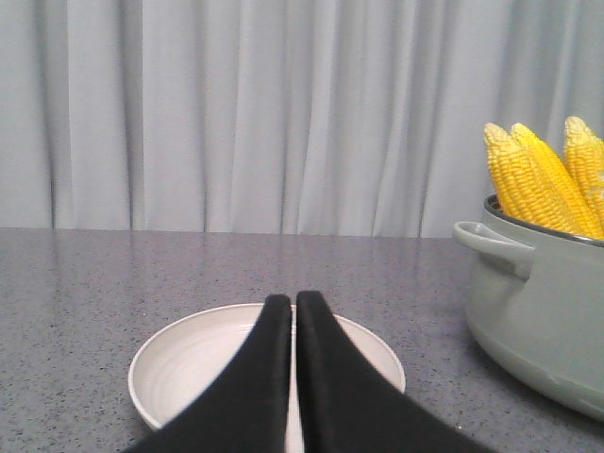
Q1. Would you agree or disagree with calling it a mistake to say the corn near x=527, y=193 is left of the gripper from the camera's view?
A) agree B) disagree
A1. A) agree

Q2. To tow the corn near x=527, y=193 further from the centre of the photo, which side of it should the rope be tied to, right or left?
A) right B) left
A2. A) right

